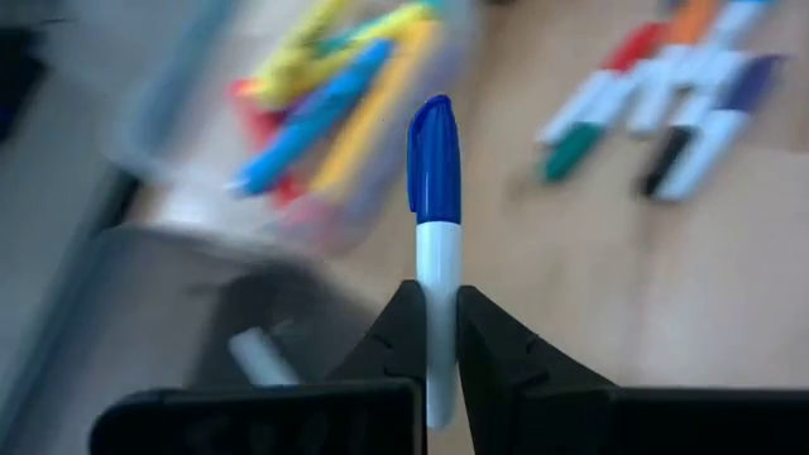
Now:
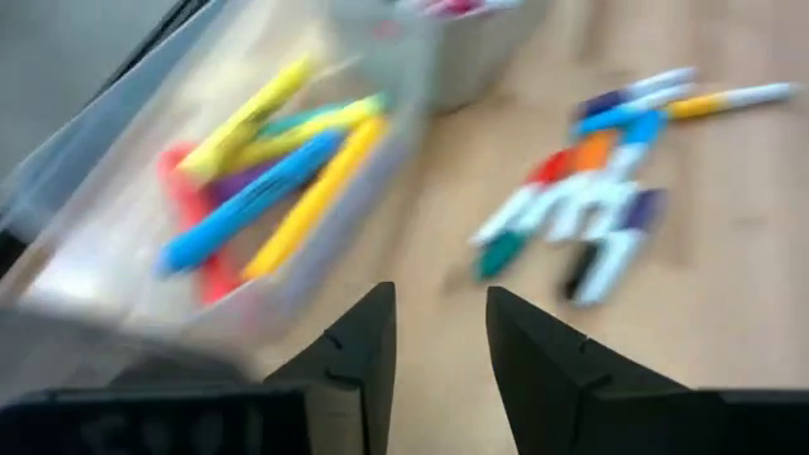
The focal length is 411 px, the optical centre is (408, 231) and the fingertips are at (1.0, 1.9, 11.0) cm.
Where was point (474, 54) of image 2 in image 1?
out of view
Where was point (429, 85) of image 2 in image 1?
out of view
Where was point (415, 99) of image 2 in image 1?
out of view
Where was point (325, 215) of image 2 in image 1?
[385, 127]
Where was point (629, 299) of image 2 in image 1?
[722, 192]
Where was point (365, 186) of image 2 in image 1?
[424, 94]
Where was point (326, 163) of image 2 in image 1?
[382, 74]
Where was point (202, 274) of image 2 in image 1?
[275, 197]
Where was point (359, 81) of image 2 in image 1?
out of view
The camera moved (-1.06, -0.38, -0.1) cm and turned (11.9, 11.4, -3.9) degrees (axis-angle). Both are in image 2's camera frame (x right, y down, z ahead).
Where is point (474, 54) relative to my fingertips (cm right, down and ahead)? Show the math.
Same point in image 1: out of view, so can't triangulate
Estimated depth ≈ 25.6 cm
Right of the camera = (x − centre x) × depth ÷ focal length = (474 − 408) × 25.6 ÷ 411 = 4.1 cm
Down from the camera = (y − centre y) × depth ÷ focal length = (54 − 231) × 25.6 ÷ 411 = -11.0 cm
From the fingertips = (right, down, depth) − fingertips = (4.1, -11.0, 25.6) − (1.0, 1.9, 11.0) = (3.1, -12.9, 14.6) cm
Between the fingers? no
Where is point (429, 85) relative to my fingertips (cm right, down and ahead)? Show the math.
Same point in image 1: out of view, so can't triangulate
Estimated depth ≈ 27.2 cm
Right of the camera = (x − centre x) × depth ÷ focal length = (429 − 408) × 27.2 ÷ 411 = 1.4 cm
Down from the camera = (y − centre y) × depth ÷ focal length = (85 − 231) × 27.2 ÷ 411 = -9.7 cm
From the fingertips = (right, down, depth) − fingertips = (1.4, -9.7, 27.2) − (1.0, 1.9, 11.0) = (0.4, -11.6, 16.2) cm
Between the fingers? no
